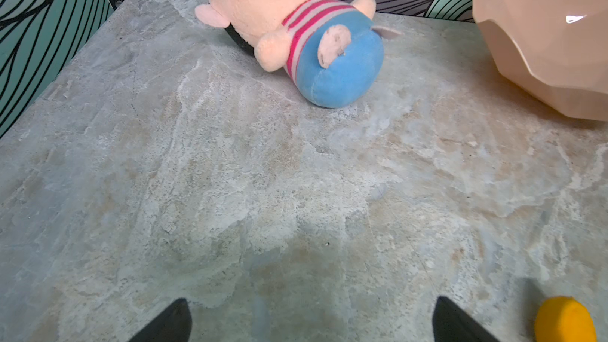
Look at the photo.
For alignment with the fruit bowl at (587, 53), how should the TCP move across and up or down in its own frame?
The gripper should go 13.5 in right and 2.5 in up.
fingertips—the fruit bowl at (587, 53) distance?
I estimate 17.2 in.
